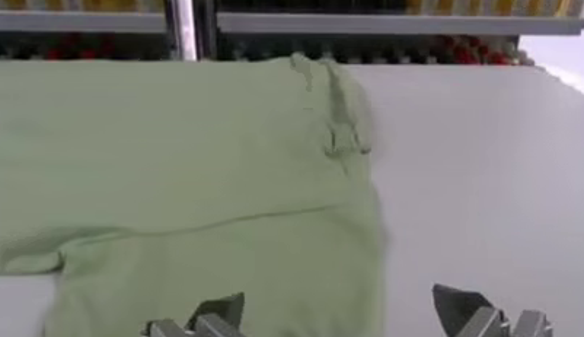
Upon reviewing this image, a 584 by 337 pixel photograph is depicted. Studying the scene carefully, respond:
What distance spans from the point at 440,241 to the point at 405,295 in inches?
2.24

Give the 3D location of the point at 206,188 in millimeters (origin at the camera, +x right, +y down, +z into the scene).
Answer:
(-60, 15, 345)

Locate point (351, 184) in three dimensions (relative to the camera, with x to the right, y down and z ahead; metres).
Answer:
(0.045, 0.012, 0.350)

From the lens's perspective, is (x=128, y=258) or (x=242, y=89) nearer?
(x=128, y=258)

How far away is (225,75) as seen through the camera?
0.534 m

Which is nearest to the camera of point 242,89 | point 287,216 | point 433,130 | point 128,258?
point 128,258

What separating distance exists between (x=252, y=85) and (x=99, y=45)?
0.871 m

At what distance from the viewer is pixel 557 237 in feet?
1.000

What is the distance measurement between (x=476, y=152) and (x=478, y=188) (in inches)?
2.43

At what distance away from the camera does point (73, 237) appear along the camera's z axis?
0.297m

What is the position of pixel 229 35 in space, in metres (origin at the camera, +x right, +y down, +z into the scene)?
(-0.156, -0.336, 1.248)

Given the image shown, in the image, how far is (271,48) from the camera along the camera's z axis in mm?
1321

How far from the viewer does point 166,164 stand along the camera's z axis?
1.231 ft

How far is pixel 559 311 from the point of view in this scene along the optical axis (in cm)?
24.8

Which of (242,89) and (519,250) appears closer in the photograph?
(519,250)

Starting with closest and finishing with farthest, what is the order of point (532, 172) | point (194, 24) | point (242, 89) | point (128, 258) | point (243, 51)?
point (128, 258) < point (532, 172) < point (242, 89) < point (194, 24) < point (243, 51)

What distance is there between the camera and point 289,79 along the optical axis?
0.531 m

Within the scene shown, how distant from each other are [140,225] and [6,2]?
0.945 metres

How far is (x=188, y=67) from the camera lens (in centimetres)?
55.1

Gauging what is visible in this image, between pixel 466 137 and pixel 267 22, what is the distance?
730 millimetres

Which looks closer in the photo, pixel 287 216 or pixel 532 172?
pixel 287 216

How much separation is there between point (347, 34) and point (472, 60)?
0.345 metres

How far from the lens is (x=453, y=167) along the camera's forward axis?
15.03 inches
